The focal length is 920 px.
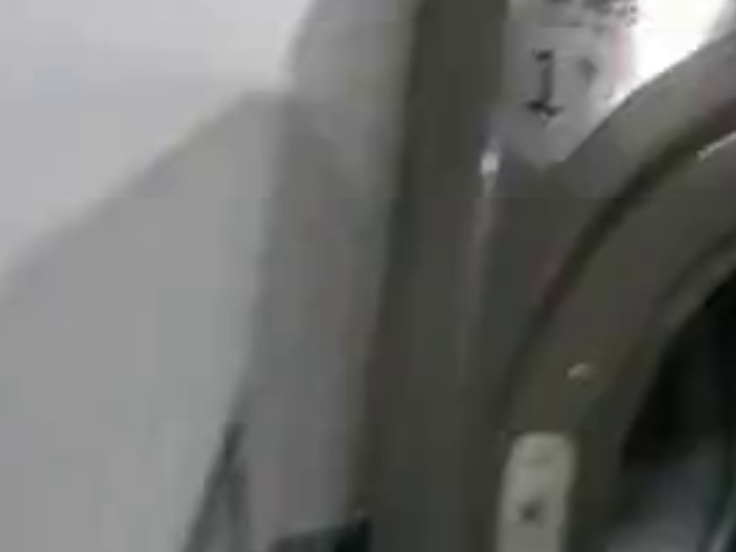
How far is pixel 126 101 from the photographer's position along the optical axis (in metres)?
0.960

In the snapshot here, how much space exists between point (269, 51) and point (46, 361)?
37.4 centimetres

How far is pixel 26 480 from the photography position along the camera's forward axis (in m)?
0.880

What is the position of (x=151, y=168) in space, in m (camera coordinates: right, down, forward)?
(-0.204, -0.103, 0.952)

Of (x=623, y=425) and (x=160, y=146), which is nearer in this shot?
(x=623, y=425)

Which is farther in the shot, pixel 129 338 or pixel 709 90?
pixel 129 338

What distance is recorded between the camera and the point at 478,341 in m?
0.435

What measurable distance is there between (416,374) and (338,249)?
128mm

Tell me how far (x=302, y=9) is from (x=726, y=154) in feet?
2.076

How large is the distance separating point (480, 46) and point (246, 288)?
21.29 inches

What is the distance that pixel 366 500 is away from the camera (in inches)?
16.75

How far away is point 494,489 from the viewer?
423 millimetres

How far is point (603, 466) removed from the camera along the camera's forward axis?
1.424ft

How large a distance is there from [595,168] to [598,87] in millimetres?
41

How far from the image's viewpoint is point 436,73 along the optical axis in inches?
17.87

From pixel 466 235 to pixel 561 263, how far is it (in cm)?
4.9

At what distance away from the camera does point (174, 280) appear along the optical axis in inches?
36.86

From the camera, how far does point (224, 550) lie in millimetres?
890

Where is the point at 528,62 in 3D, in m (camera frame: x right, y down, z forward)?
(0.079, -0.105, 0.451)

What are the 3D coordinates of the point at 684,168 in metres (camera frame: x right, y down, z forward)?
(0.163, -0.056, 0.459)

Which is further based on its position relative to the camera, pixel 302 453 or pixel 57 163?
pixel 57 163
